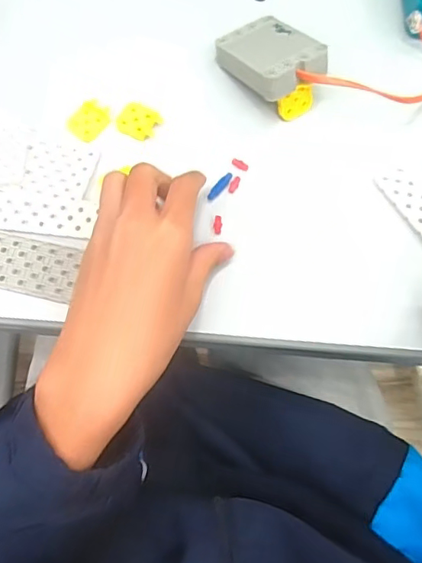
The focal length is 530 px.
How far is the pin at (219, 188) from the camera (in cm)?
36.2
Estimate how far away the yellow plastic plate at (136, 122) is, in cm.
38.0
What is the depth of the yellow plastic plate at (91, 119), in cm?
37.9
